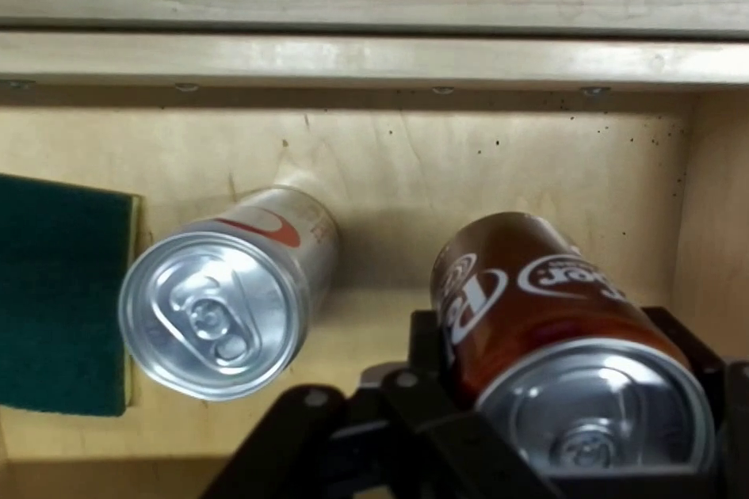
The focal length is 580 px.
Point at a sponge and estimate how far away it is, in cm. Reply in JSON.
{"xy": [44, 294], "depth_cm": 27.3}
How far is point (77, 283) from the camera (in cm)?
27.3
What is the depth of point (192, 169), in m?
0.27
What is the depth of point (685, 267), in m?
0.28
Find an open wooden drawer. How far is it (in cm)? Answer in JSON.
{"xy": [397, 59], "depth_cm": 17.3}
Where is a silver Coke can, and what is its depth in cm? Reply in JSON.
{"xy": [231, 294], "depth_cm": 17.8}
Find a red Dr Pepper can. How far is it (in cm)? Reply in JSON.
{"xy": [563, 333], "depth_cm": 12.2}
